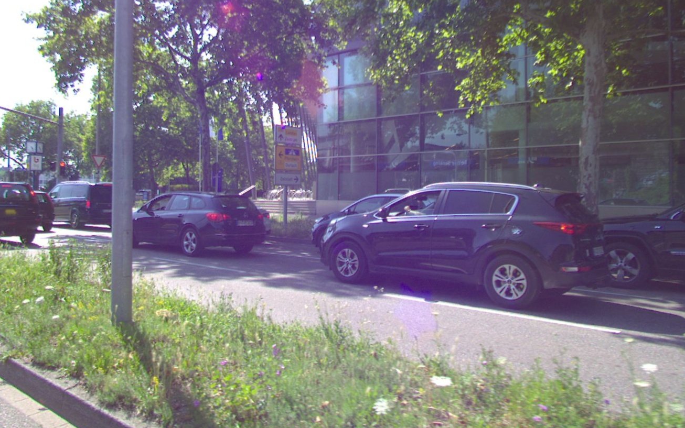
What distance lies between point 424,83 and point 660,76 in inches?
529

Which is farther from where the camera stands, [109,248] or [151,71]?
[151,71]

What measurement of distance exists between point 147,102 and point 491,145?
129 feet

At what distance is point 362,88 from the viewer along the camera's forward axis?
34561mm

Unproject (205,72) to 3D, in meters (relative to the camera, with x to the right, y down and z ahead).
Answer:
(-5.68, -5.68, 20.98)

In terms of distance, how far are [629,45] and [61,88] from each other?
70.2 feet

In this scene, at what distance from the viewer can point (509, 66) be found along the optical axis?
1771cm

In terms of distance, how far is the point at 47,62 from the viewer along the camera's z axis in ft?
73.5

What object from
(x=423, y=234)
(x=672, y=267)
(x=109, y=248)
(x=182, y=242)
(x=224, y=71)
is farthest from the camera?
(x=224, y=71)

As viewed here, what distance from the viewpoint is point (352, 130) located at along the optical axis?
36.6 metres

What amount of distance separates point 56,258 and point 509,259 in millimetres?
8724

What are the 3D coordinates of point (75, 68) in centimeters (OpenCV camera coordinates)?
(-1150, -606, 2141)

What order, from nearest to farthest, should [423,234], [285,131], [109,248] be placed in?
[423,234], [109,248], [285,131]

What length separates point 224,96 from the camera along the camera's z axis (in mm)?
26488

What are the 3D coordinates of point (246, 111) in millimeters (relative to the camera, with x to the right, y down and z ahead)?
(-4919, -5111, 26177)

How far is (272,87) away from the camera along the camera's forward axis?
22.3 meters

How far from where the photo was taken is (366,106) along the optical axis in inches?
1343

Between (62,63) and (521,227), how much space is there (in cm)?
1936

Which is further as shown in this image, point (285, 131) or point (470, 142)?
point (470, 142)

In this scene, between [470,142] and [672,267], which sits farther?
[470,142]

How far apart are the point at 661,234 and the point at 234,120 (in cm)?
2201

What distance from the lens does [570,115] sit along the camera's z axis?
90.1 ft

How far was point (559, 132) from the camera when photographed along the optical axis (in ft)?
93.1
